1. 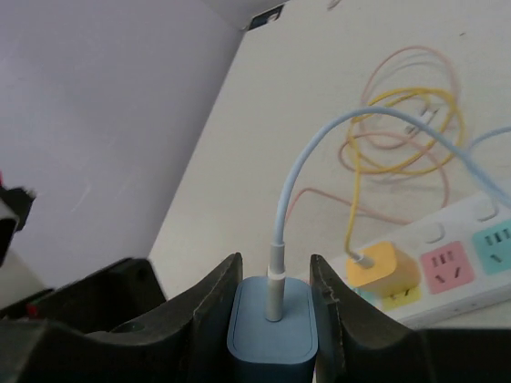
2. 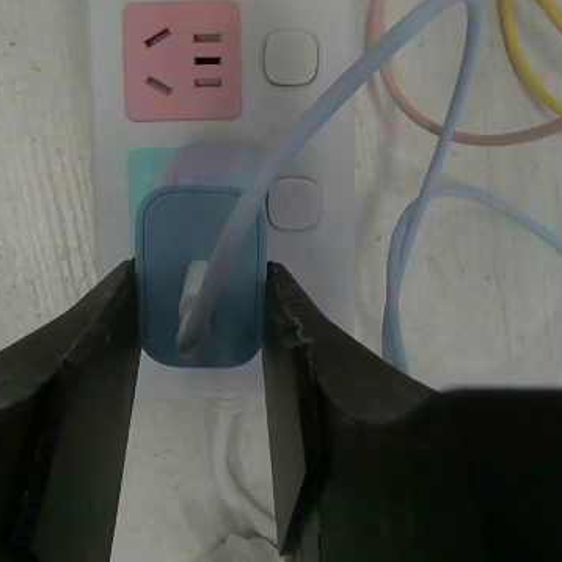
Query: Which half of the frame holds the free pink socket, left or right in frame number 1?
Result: Right.
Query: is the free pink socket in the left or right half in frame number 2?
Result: Left.
